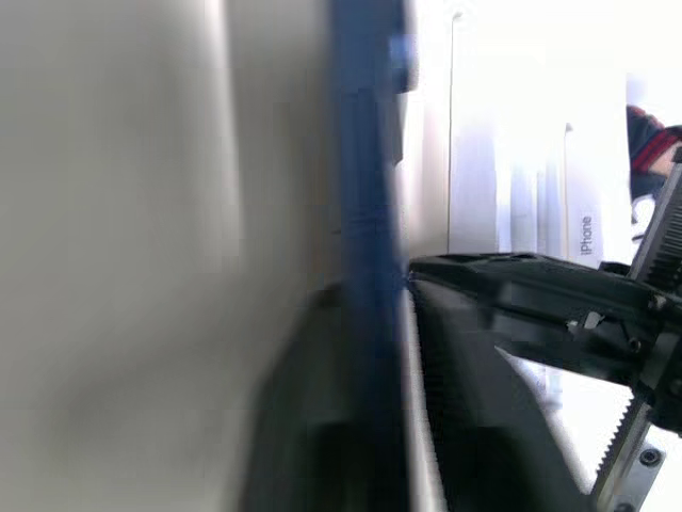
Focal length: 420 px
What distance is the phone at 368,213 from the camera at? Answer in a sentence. The estimated depth of the phone at 368,213 from the camera is 8.2 centimeters.
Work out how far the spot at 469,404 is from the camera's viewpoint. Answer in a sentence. From the lens, the spot at 469,404 is about 6.2 centimeters away.
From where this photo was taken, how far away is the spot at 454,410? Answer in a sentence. In this image, the depth of the spot at 454,410 is roughly 6.3 centimeters.
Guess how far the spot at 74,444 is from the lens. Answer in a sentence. In this image, the depth of the spot at 74,444 is roughly 7.4 centimeters.
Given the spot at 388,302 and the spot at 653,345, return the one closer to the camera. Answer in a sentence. Depth-wise, of the spot at 388,302 and the spot at 653,345, the nearer is the spot at 388,302.
